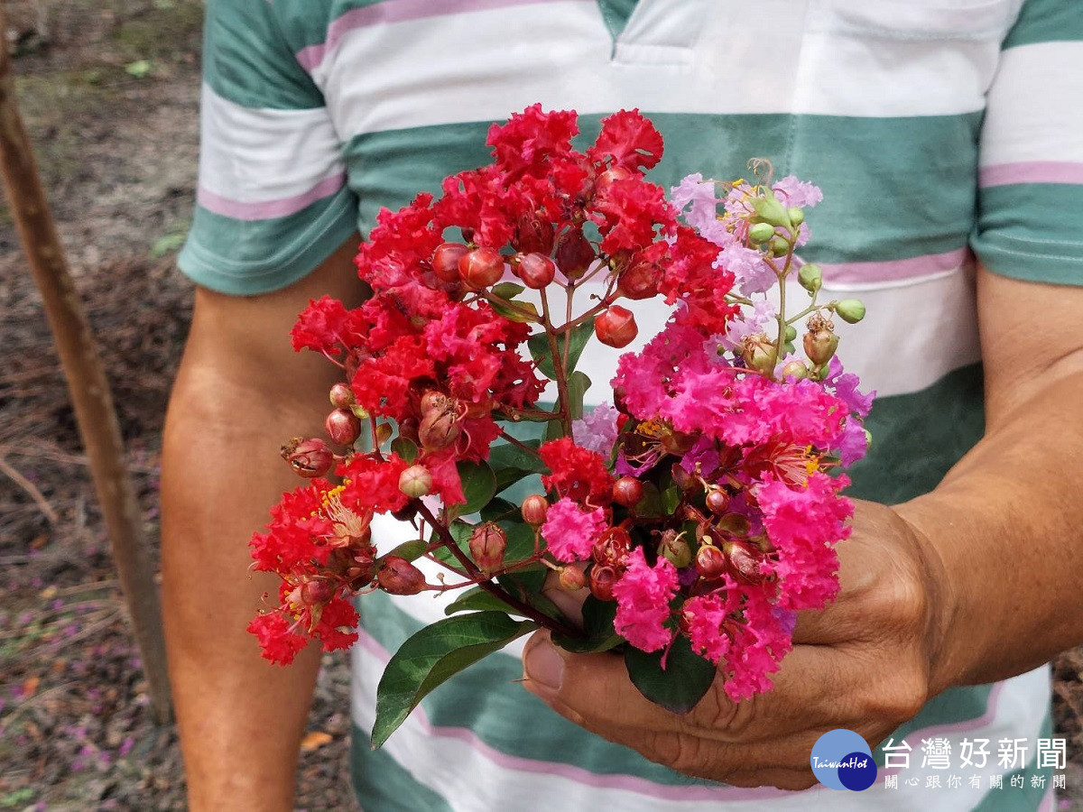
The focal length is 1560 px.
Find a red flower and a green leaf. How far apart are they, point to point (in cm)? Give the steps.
Red flower: at (576, 473), depth ≈ 50.9 cm
Green leaf: at (438, 661), depth ≈ 55.3 cm
Offset across the image ≈ 8.4 cm
Depth offset = 55.3 - 50.9 = 4.4 cm
Straight-line distance = √(offset across the image² + depth offset²) = √(8.4² + 4.4²) = 9.5 cm
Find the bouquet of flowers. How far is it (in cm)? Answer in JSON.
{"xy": [617, 473], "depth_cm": 54.9}
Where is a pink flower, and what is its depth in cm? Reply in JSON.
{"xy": [644, 601], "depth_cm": 50.3}
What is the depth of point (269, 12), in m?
0.816
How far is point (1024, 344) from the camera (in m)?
0.772
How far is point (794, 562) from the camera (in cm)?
49.3
